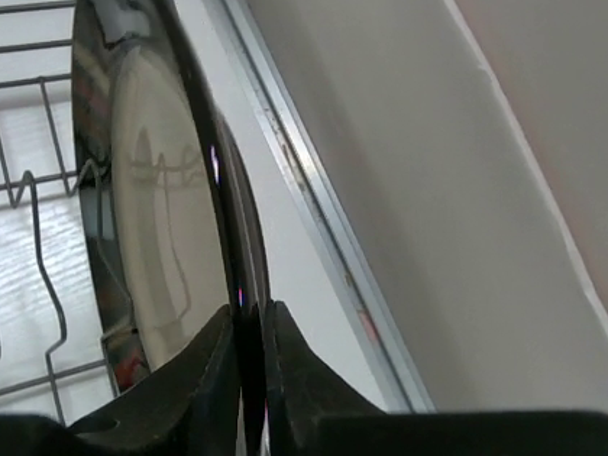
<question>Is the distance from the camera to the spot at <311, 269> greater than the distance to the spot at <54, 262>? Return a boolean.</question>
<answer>true</answer>
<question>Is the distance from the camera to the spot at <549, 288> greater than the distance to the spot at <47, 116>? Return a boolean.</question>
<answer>false</answer>
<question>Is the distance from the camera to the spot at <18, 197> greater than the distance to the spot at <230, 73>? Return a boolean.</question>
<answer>false</answer>
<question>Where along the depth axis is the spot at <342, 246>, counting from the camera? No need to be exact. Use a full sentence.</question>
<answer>Relative to the camera, the spot at <342, 246> sits at a depth of 404 millimeters.</answer>
